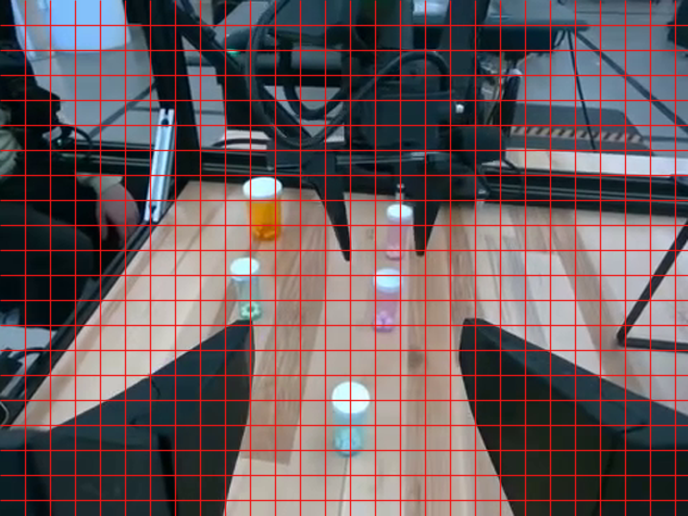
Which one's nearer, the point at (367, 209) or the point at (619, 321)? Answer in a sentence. The point at (619, 321) is closer.
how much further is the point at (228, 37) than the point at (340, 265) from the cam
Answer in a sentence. The point at (228, 37) is 0.417 m farther back.
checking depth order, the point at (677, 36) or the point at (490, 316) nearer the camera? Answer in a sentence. That would be the point at (490, 316).
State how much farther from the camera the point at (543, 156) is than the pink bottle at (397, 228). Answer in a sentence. It's 0.241 m farther away.
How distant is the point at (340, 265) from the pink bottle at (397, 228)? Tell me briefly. Just about 0.078 m.
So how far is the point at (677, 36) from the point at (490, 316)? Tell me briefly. 5.233 m or so.
